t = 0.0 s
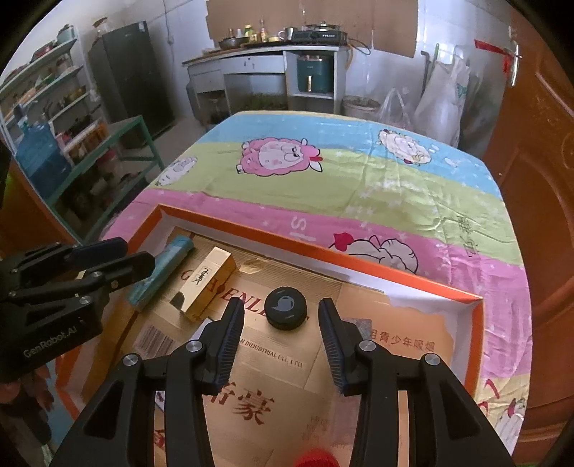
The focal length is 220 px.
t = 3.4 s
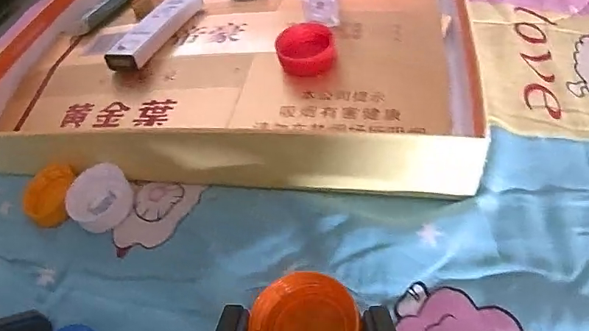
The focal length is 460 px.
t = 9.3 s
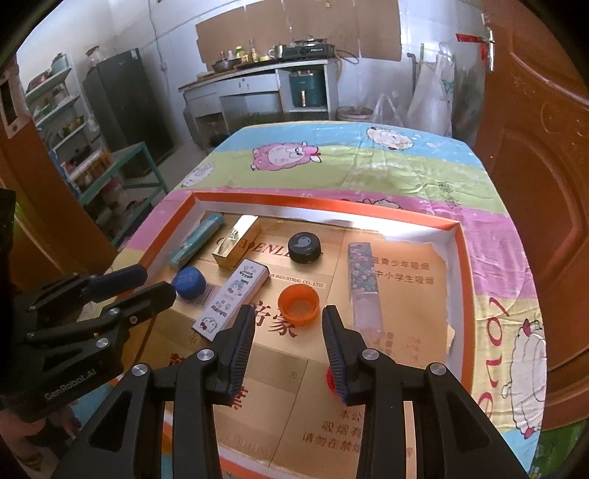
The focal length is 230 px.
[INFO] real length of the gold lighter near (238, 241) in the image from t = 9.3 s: 0.06 m.
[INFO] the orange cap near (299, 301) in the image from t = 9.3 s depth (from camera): 0.17 m.
